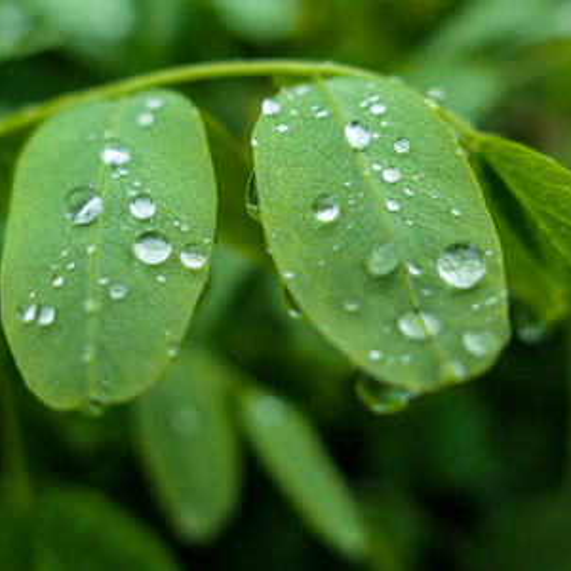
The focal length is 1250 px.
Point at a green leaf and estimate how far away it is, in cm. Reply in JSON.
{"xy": [107, 248], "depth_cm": 9.3}
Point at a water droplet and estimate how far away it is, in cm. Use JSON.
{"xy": [381, 394], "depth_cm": 9.5}
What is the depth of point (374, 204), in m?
0.093
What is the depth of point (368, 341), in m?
0.087
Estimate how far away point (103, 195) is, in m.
0.098
